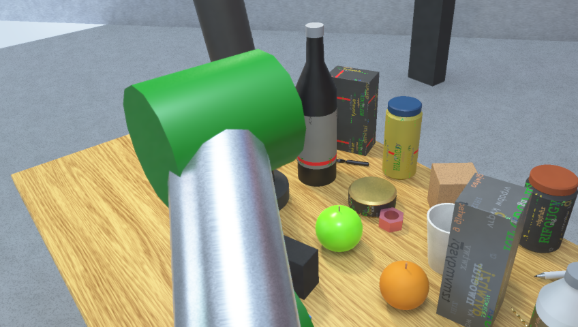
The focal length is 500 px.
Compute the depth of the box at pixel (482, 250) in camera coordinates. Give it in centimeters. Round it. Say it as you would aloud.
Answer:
Fifty-nine centimetres
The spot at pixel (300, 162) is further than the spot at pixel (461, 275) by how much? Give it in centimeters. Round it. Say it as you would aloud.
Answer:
Thirty-two centimetres
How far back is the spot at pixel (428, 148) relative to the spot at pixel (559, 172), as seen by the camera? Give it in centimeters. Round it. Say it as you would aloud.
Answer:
One hundred eighty-seven centimetres
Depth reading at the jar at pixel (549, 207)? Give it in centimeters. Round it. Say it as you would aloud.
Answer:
Seventy-two centimetres
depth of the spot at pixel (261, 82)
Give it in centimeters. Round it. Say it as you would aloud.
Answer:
Thirty centimetres
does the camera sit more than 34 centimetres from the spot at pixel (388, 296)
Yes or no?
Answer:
Yes
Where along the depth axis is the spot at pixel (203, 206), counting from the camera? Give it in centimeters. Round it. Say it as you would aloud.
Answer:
Twenty-six centimetres
